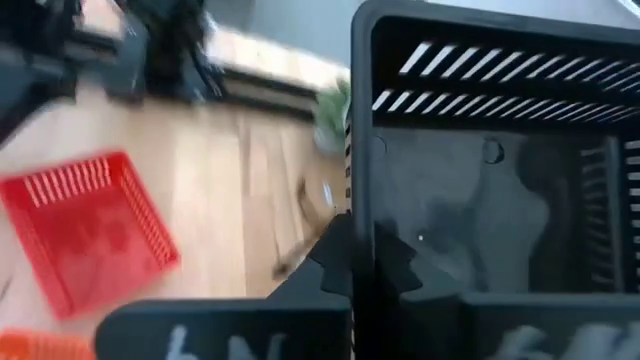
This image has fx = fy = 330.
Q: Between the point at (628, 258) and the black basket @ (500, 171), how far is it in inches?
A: approximately 3.3 in
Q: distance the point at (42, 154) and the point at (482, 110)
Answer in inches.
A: approximately 18.4 in
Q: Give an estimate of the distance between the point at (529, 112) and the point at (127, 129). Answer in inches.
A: approximately 18.6 in
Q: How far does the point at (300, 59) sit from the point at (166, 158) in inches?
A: approximately 14.6 in
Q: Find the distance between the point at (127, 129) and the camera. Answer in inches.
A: approximately 17.7 in
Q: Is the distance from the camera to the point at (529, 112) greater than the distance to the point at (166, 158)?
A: no
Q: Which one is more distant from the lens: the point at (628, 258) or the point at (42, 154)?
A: the point at (42, 154)
